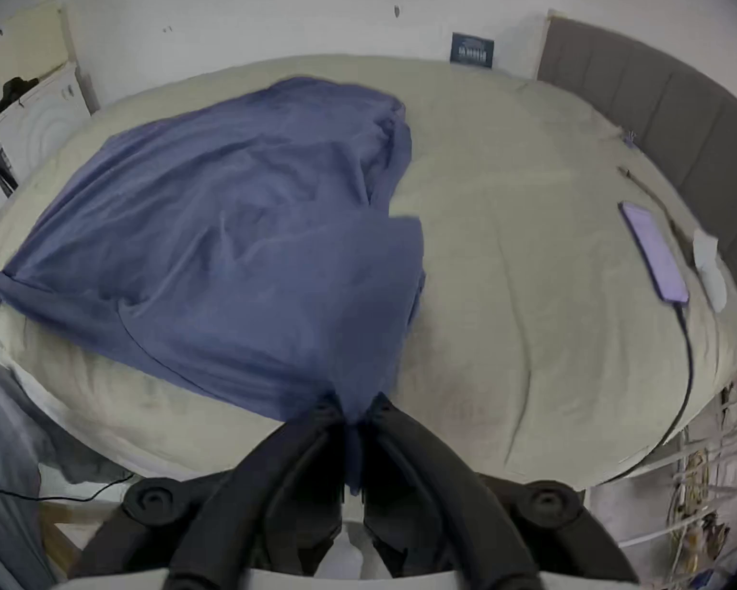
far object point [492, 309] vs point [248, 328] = point [492, 309]
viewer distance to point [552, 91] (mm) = 525
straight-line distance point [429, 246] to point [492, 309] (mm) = 70
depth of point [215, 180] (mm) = 243
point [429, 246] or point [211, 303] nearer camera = point [211, 303]
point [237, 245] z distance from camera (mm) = 194
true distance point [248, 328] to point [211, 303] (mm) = 37
